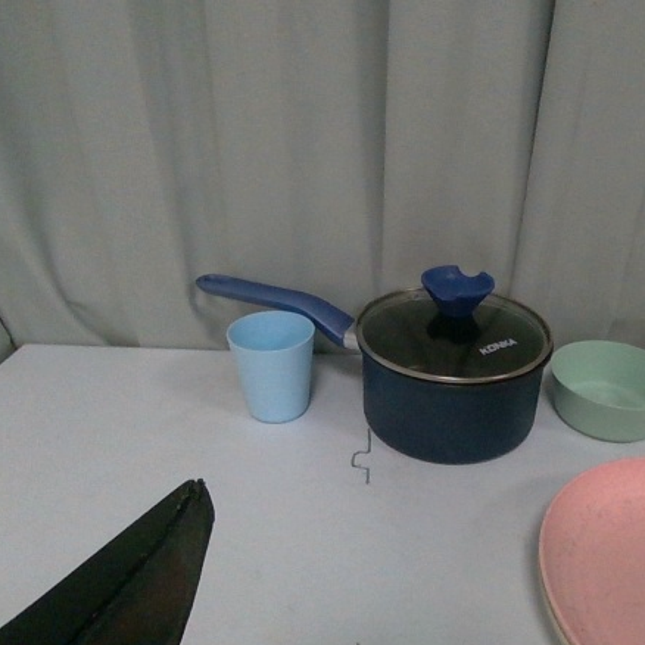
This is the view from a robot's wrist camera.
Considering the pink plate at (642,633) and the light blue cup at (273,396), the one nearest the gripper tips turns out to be the pink plate.
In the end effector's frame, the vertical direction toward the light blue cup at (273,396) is down.
